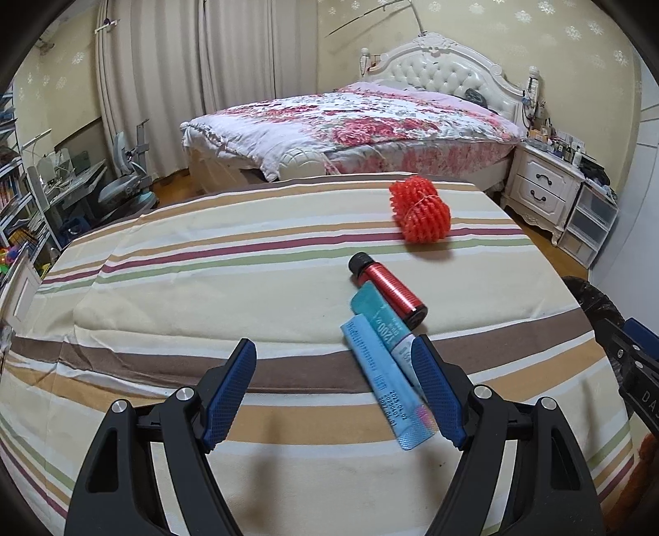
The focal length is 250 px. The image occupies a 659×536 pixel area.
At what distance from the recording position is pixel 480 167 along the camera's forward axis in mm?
1004

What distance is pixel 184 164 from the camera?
7.124 ft

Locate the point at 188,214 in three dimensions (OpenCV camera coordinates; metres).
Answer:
(-0.201, -0.087, 0.301)

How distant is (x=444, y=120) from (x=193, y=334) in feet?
3.501

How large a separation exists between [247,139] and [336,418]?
67.2 centimetres

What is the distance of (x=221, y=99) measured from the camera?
6.377ft

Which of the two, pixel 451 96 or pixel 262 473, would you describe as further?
pixel 451 96

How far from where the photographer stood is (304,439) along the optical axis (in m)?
0.119

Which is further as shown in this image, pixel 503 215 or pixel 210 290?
pixel 503 215

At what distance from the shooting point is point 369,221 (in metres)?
0.263

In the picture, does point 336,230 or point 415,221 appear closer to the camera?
point 415,221

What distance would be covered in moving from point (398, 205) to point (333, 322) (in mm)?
133

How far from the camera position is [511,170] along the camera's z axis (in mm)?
1297

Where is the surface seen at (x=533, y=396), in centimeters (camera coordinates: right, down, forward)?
(14.0, 8.3, 11.9)

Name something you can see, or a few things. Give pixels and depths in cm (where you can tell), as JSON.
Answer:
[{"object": "red foam net", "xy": [420, 210]}, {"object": "striped cloth-covered table", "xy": [165, 289], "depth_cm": 20.2}, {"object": "black cap", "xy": [360, 262], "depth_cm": 19.2}]

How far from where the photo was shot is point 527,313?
0.551 feet

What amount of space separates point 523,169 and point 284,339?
6.027 feet

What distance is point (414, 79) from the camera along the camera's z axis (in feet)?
5.748
